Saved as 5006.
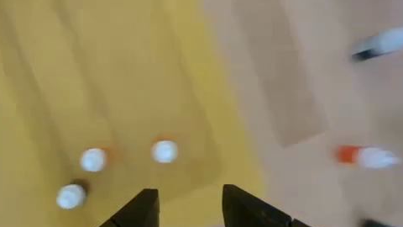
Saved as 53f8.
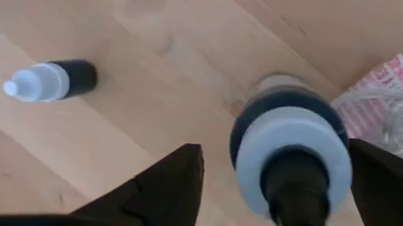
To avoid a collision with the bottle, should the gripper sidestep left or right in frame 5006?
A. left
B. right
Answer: A. left
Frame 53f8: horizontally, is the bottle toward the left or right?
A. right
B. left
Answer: B. left
